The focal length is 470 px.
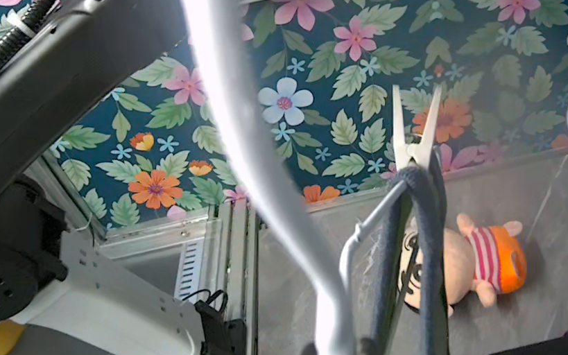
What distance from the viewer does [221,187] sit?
0.864 meters

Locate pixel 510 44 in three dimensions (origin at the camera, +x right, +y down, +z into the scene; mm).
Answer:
(348, -190, 665)

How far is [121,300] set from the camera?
46.4cm

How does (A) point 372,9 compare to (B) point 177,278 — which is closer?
(A) point 372,9

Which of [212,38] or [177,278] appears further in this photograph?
[177,278]

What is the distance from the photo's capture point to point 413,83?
2.349ft

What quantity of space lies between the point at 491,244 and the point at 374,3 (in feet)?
1.125

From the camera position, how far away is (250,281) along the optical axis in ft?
2.521

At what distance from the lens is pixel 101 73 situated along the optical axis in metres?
0.296

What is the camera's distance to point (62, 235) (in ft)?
1.394

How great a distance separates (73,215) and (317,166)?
1.405 ft

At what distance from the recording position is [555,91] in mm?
726

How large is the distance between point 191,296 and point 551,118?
656 mm

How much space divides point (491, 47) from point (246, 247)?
49.5 centimetres

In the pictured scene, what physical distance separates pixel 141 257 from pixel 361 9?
0.545 metres

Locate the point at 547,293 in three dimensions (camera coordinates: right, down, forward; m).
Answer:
(0.352, 0.141, 0.619)

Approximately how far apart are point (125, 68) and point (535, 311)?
1.888 feet

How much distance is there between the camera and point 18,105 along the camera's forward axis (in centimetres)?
29.7

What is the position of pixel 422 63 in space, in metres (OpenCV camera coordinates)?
(0.216, -0.166, 0.689)

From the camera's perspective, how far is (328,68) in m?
0.697

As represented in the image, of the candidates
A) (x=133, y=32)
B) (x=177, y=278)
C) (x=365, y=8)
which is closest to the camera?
(x=133, y=32)

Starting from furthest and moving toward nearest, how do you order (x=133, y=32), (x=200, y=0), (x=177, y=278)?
(x=177, y=278) → (x=133, y=32) → (x=200, y=0)

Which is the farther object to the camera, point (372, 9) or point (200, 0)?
point (372, 9)
